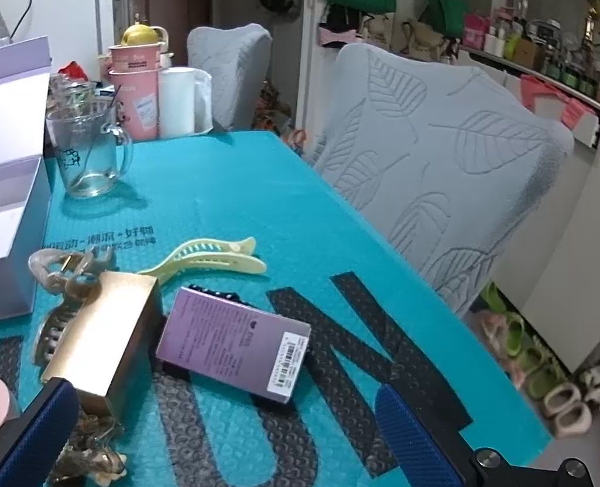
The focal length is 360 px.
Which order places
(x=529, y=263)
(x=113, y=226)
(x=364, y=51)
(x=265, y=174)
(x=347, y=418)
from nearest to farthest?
(x=347, y=418) < (x=113, y=226) < (x=265, y=174) < (x=364, y=51) < (x=529, y=263)

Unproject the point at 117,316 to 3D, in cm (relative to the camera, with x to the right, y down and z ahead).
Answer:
(-11.2, 4.5, 19.8)

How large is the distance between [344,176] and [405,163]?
0.12m

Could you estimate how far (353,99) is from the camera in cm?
55.4

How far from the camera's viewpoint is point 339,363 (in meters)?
0.24

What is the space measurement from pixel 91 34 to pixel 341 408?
1204mm

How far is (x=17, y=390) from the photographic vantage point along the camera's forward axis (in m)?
0.17

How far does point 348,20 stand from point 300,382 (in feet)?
6.71

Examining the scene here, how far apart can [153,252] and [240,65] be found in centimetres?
48.1

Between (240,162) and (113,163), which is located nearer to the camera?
(113,163)

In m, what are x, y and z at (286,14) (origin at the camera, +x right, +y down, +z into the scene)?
(-0.012, -1.497, 2.027)

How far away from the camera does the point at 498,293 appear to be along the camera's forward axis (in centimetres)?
149.0

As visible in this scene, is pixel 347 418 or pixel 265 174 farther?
pixel 265 174

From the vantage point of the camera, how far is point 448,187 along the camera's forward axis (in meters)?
0.39

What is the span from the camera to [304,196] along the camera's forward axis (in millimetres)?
428

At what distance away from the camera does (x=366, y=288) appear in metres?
0.31

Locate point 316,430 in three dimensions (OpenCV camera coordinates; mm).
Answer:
(14, 110, 195)

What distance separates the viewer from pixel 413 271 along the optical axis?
1.090ft

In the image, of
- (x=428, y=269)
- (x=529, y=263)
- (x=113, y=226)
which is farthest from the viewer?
(x=529, y=263)

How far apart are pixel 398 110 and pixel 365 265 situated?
276 mm

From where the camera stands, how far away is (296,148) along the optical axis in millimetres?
2101

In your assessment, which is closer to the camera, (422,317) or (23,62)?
(422,317)

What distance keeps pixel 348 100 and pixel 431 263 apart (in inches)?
12.45
